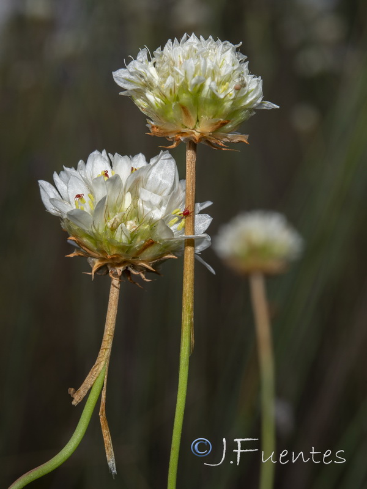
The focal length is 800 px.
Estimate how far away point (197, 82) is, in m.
0.092
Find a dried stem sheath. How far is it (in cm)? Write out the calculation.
Pixel: (104, 344)
Opposite edges: (75, 405), (119, 280)
Size in the image = sqrt((119 - 75)^2 + (405 - 280)^2) = 133 px
Actual size ≈ 1.4 cm
Distance from the camera = focal length * actual size / size in the image = 800 * 1.4 / 133 = 8.4 cm
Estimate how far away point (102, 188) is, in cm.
9.6
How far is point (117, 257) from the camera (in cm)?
9.5
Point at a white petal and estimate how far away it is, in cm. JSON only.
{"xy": [162, 176], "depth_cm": 9.7}
